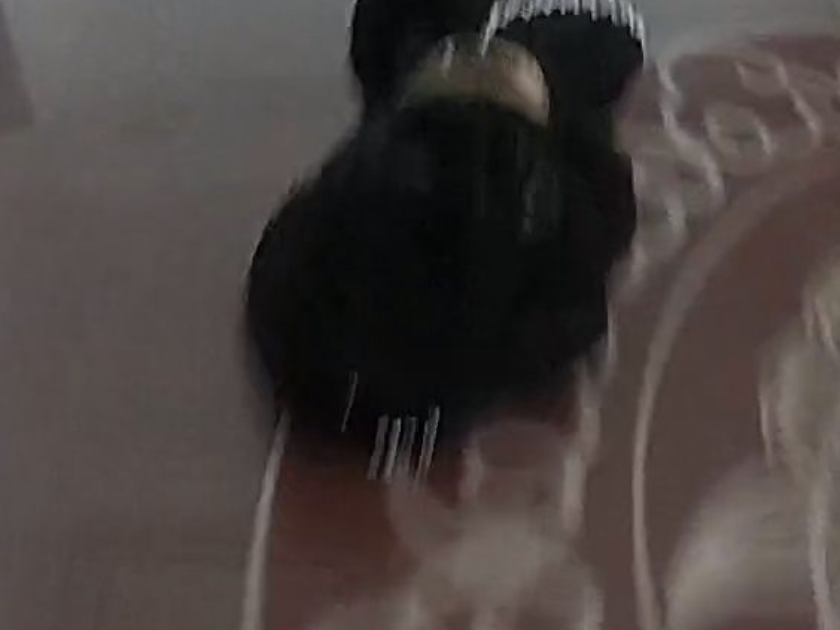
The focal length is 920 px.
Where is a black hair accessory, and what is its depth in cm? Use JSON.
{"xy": [441, 212], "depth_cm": 11.8}
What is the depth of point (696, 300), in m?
0.155
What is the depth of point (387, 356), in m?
0.118
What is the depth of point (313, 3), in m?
0.214
